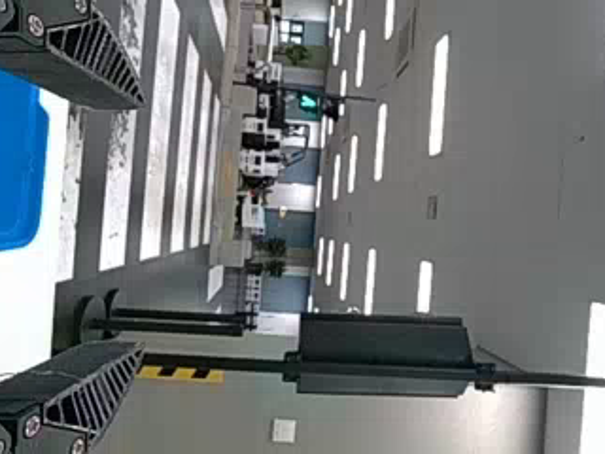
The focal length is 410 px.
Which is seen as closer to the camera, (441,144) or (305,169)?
(441,144)

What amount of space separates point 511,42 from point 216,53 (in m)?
3.417

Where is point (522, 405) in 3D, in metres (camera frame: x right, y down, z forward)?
(1.207, 0.983, 2.260)

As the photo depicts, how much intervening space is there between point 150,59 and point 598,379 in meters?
2.999

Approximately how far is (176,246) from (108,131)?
179.4 cm

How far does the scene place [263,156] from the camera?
775.0cm

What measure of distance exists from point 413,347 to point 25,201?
5.071 feet

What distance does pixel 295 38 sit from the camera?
9107mm

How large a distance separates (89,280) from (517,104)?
9.540 ft

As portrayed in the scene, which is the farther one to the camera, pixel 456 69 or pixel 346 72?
pixel 346 72

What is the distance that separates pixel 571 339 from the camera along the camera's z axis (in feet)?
7.099

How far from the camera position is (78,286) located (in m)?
1.972

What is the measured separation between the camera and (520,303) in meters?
2.617

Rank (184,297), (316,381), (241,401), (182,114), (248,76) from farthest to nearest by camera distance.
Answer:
(248,76) → (184,297) → (182,114) → (241,401) → (316,381)

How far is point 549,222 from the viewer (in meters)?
2.413

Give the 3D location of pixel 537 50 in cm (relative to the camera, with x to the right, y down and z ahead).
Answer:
(151.6, -114.3, 264.4)

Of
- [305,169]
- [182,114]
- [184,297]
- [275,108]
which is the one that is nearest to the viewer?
[182,114]

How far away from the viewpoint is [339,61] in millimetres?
8672

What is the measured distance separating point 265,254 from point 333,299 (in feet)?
7.483

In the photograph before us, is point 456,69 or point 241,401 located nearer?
point 241,401

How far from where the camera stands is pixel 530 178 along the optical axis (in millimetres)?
2629

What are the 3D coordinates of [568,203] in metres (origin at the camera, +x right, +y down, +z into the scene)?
(1.465, -0.131, 2.275)

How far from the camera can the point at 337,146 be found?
27.965ft
